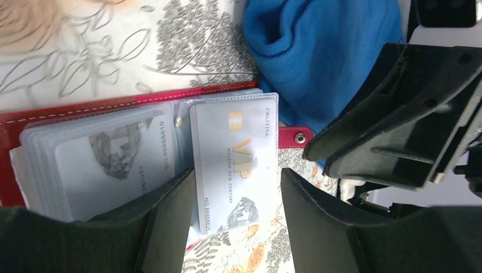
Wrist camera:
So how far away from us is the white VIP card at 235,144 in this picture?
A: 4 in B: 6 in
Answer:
B
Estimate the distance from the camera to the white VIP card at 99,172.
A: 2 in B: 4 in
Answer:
B
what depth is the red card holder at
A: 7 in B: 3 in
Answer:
B
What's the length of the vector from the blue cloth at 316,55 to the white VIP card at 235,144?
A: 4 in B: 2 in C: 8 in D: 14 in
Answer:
A
